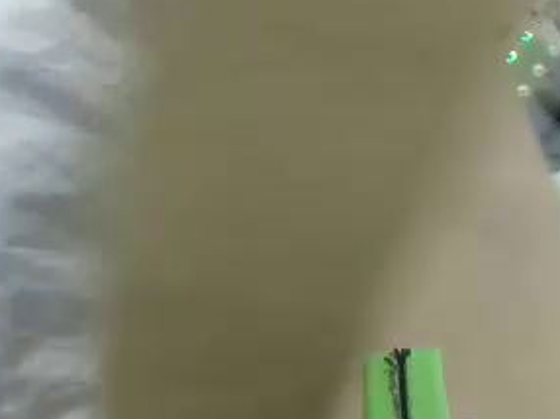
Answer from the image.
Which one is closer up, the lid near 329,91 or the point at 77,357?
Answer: Closer: the lid near 329,91
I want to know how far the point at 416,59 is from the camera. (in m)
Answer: I'd estimate 0.089 meters.
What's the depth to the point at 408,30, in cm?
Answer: The point at 408,30 sits about 8.7 centimeters away.
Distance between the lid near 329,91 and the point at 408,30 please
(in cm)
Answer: My estimate is 1.3 centimeters.
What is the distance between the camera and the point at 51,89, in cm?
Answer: It's about 27.1 centimeters away.
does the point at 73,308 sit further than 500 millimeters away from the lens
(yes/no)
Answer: no
